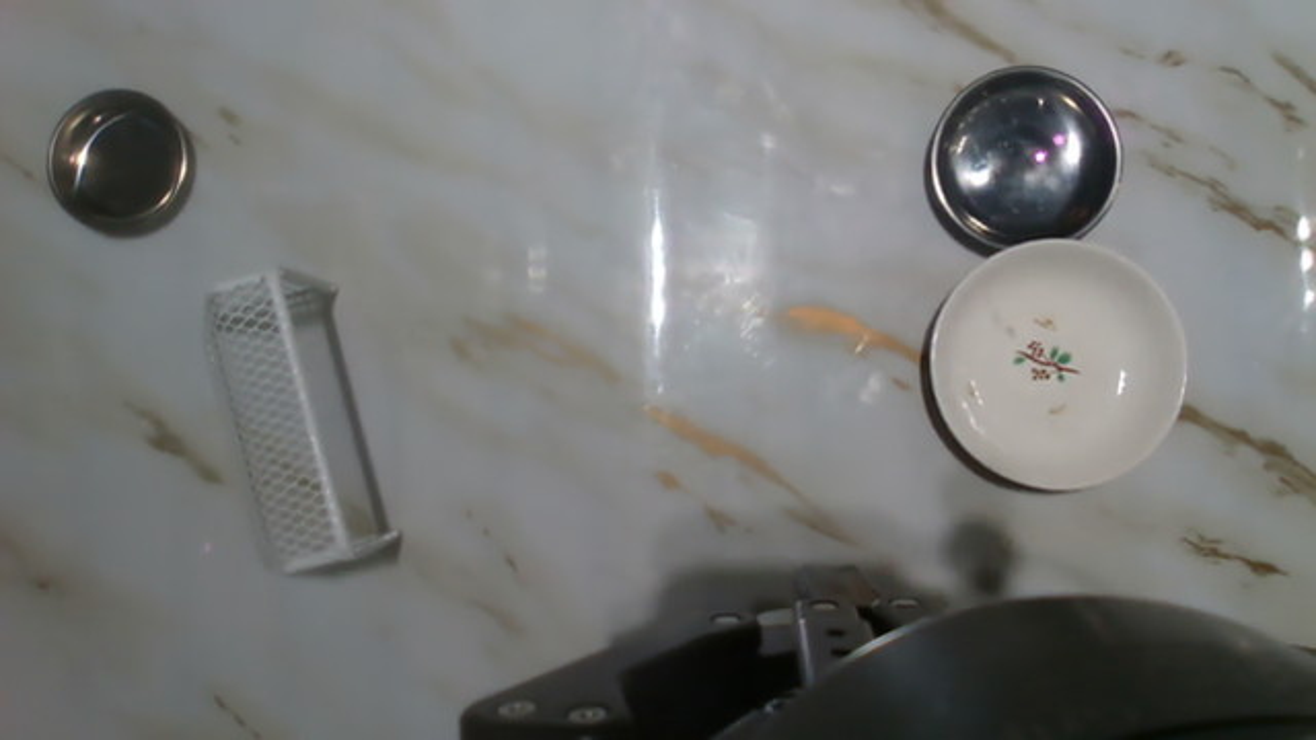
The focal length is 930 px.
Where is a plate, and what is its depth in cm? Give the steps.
Location: (1057, 356)
Edge pixels: (930, 365), (1185, 365)
Size in the image = 1185 − 930 = 255 px
Actual size ≈ 10.1 cm
Distance = focal length × actual size ÷ size in the image = 930 × 10.1 ÷ 255 = 36.8 cm
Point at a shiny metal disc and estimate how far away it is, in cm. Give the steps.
Location: (120, 161)
Edge pixels: (48, 163), (194, 163)
Size in the image = 194 − 48 = 146 px
Actual size ≈ 6.0 cm
Distance = focal length × actual size ÷ size in the image = 930 × 6.0 ÷ 146 = 38.2 cm
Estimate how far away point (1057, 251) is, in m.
0.382
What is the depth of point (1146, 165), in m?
0.400
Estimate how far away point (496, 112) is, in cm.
40.8
